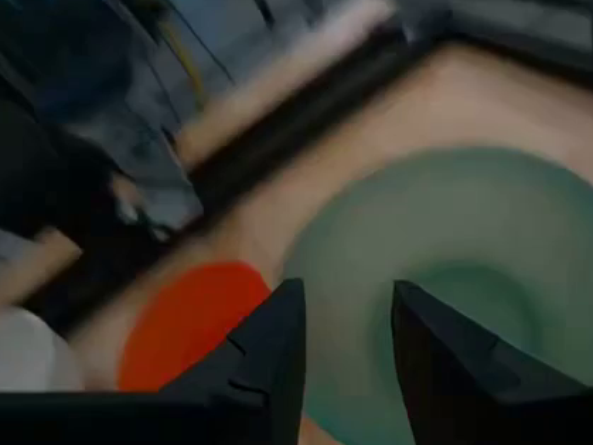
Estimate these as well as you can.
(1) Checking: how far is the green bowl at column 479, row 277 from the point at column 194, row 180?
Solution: Roughly 28.7 cm.
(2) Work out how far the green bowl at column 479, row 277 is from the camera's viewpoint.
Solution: Roughly 27.8 cm.
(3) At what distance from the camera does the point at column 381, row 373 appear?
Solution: Roughly 26.8 cm.
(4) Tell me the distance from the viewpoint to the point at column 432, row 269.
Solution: Roughly 29.5 cm.
